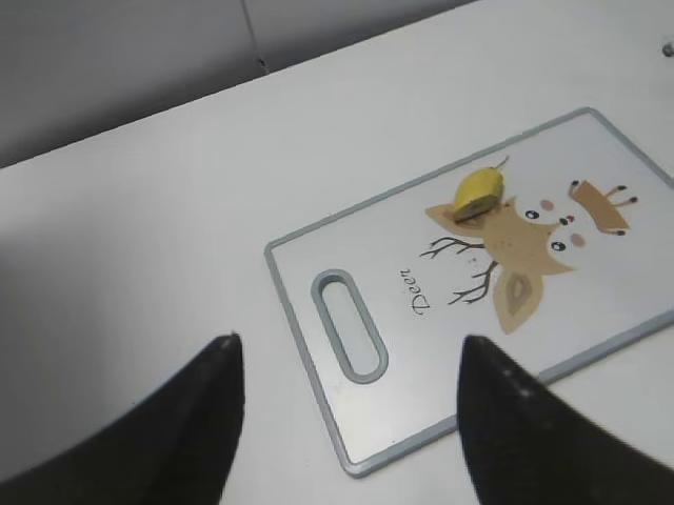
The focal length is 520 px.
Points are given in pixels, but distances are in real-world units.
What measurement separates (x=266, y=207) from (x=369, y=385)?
0.693 ft

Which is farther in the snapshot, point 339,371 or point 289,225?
point 289,225

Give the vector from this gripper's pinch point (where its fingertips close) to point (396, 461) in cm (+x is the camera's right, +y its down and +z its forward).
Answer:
(3.9, 13.4, 26.5)

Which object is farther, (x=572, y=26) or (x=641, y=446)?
(x=572, y=26)

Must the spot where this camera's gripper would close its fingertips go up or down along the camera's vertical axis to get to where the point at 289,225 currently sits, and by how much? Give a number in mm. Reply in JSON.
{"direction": "up", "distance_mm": 43}

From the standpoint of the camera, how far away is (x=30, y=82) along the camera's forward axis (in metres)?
0.597

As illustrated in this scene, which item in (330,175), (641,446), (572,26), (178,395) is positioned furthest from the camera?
(572,26)

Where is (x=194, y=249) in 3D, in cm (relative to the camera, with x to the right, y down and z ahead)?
(-14.5, 1.3, 51.3)

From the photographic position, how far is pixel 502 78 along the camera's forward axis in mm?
569

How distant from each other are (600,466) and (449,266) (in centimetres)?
39.0

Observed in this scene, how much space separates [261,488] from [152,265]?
23.7cm

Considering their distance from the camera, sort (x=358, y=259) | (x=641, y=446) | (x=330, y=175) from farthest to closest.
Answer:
(x=330, y=175)
(x=358, y=259)
(x=641, y=446)

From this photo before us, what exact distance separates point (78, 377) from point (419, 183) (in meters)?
0.359

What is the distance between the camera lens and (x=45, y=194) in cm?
58.5

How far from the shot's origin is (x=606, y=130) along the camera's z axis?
1.661ft

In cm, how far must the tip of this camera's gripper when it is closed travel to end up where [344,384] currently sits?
30.9

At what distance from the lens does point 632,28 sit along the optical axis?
22.87 inches

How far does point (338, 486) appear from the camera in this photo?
382 mm

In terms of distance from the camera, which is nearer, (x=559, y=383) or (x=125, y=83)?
(x=559, y=383)

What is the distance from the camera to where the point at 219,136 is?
23.34 inches

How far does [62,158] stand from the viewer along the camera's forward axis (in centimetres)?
61.2

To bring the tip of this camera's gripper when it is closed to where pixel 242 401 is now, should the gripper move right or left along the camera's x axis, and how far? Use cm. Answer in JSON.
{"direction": "left", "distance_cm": 2.6}

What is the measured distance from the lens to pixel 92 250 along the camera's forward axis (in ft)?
1.745

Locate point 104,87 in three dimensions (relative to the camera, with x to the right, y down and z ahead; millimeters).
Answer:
(-288, -181, 635)

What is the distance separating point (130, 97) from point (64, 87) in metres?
0.073

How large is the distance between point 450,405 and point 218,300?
225 millimetres

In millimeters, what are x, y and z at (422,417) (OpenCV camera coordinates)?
(62, 137, 394)
